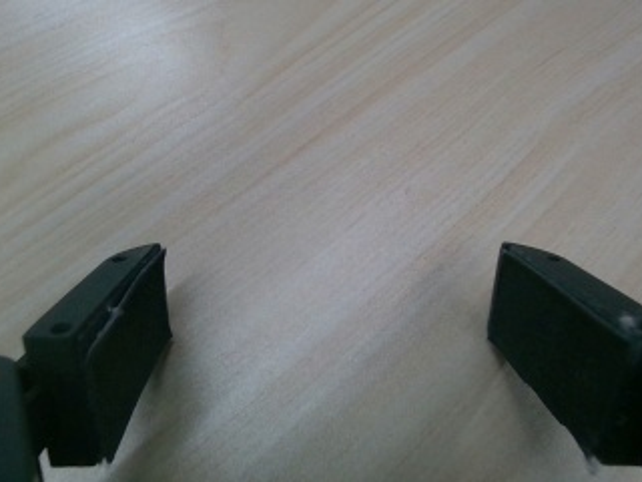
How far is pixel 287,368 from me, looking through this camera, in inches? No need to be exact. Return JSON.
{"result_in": 4}

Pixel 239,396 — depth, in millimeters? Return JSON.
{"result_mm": 107}

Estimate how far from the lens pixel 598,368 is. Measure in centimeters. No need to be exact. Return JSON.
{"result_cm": 7}

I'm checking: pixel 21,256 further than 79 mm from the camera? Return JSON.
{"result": true}

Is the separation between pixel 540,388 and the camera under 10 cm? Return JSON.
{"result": true}

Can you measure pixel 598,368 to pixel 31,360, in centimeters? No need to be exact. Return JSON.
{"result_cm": 9}

